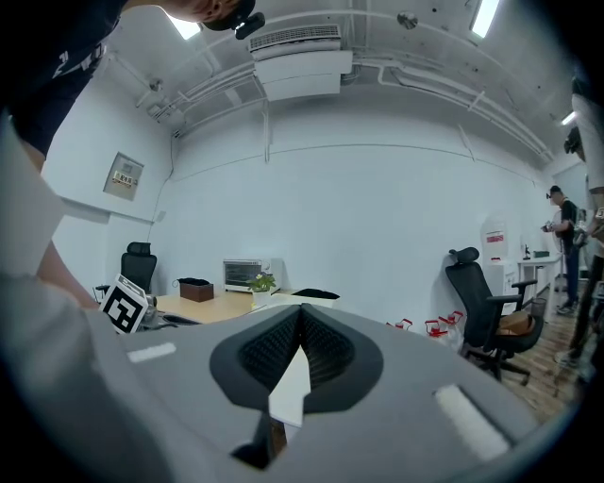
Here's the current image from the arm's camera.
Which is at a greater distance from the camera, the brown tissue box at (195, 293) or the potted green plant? the brown tissue box
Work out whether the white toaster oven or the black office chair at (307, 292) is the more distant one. the white toaster oven
